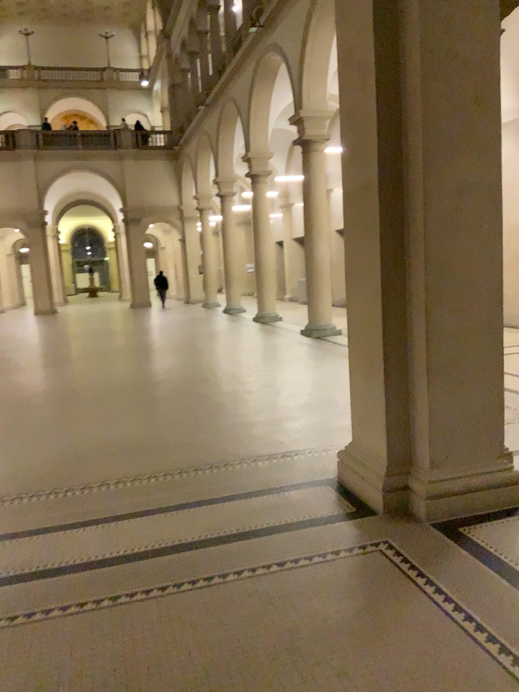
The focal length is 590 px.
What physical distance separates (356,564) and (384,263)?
1808mm

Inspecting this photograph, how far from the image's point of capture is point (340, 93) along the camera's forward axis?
149 inches

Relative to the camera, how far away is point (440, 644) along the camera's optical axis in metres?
2.46

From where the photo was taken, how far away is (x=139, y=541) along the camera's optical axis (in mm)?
3586

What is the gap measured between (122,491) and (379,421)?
1.96m

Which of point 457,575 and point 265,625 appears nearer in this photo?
point 265,625

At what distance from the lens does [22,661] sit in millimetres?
2498

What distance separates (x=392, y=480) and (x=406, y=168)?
1965mm

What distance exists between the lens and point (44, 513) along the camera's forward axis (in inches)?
160

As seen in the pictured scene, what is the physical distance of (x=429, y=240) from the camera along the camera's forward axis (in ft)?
11.6

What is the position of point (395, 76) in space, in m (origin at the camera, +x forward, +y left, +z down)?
(3.54, -0.82, -1.62)

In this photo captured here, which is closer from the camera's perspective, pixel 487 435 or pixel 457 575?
pixel 457 575

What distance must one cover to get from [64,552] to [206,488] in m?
1.15

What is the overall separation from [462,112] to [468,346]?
1398 millimetres

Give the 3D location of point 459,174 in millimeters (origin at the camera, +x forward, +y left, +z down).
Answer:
(3512, -1194, -1025)

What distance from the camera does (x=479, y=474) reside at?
3.74 meters

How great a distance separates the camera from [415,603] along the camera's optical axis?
276cm

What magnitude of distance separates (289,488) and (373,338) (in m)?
1.26

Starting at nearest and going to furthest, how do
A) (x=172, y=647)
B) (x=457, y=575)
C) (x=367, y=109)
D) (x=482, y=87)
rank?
(x=172, y=647), (x=457, y=575), (x=482, y=87), (x=367, y=109)

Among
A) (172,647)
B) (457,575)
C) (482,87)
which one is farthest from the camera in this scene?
(482,87)

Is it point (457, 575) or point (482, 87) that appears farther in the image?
point (482, 87)

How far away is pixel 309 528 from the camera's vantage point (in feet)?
11.9

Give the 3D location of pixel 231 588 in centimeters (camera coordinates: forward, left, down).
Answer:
(299, 14, 122)
